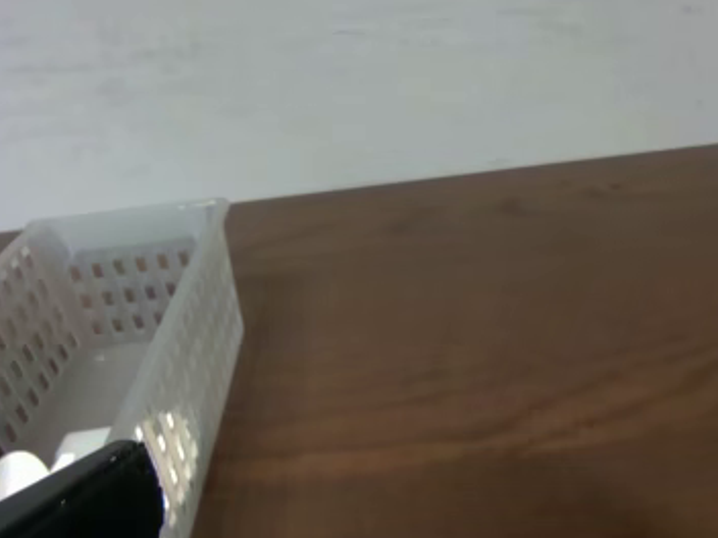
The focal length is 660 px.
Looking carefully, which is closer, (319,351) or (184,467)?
(184,467)

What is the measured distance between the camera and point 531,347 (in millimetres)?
389

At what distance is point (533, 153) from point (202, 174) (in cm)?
30.2

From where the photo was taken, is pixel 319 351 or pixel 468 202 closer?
pixel 319 351

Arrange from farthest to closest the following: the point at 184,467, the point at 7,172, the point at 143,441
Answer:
the point at 7,172
the point at 184,467
the point at 143,441

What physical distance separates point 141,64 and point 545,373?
0.415m

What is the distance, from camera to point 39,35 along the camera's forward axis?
56.1 centimetres

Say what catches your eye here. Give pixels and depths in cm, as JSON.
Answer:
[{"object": "pale wall", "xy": [421, 11], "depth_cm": 54.0}]

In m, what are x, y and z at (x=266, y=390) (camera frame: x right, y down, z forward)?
(-0.052, 0.070, 0.400)

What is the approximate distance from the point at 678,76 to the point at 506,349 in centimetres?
34.4

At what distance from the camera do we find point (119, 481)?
9.2 centimetres

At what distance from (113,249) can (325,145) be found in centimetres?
23.4

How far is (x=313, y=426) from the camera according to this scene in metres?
0.365

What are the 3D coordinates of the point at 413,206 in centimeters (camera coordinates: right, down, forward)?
(4.9, -5.4, 57.6)

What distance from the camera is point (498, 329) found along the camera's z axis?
0.410m

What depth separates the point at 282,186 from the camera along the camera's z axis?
2.050 ft

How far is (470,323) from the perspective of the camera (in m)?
0.420

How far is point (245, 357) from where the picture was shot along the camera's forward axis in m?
0.431
